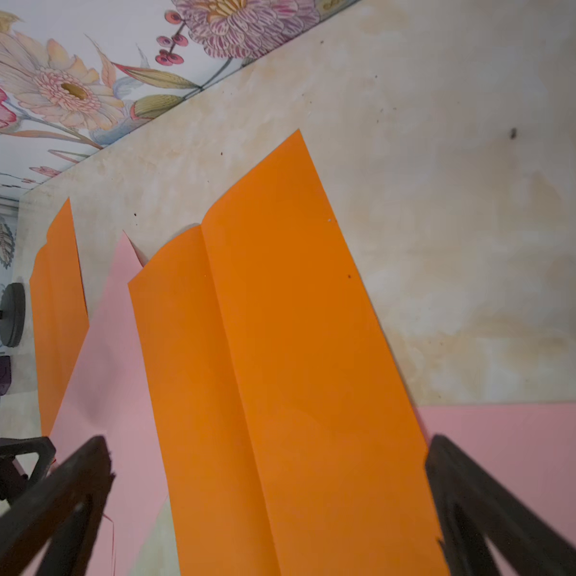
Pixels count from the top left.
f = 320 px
How far forward must the end effector still travel before its fingertips draw level with the creased orange sheet at (294, 449)? A rough figure will do. Reply in plain English.
0.06 m more.
Measure the gap from the fingertips to the pink paper at (105, 406). A rough figure will do. Reply in plain English.
That's about 0.30 m.
Would you need to slide right to line up with the creased orange sheet at (294, 449)?
yes
